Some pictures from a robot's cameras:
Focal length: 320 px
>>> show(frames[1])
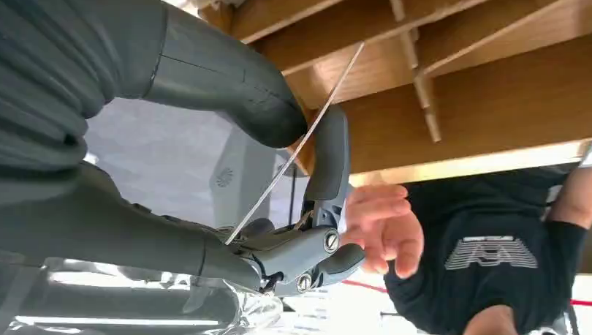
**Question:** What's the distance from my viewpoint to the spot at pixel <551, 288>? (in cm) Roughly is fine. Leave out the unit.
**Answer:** 78

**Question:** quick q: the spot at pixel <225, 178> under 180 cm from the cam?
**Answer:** Yes

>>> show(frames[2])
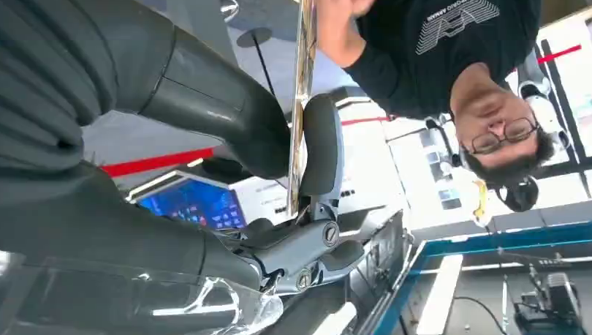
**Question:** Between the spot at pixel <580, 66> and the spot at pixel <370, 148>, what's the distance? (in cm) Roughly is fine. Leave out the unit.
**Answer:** 256

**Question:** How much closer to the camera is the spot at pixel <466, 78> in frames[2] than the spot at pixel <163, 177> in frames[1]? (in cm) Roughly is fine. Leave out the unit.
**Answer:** 217

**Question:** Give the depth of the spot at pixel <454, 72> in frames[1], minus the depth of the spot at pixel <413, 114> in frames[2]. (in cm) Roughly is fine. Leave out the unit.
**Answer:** -67

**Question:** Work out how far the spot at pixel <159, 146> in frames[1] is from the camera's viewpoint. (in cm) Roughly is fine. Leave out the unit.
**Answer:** 236

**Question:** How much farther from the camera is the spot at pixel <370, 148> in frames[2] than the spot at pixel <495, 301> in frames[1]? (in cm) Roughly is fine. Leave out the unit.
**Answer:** 413

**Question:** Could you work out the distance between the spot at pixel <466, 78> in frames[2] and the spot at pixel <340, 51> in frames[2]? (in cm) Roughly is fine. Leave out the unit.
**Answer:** 34

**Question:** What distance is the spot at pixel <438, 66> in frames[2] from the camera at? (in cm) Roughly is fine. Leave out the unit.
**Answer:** 81

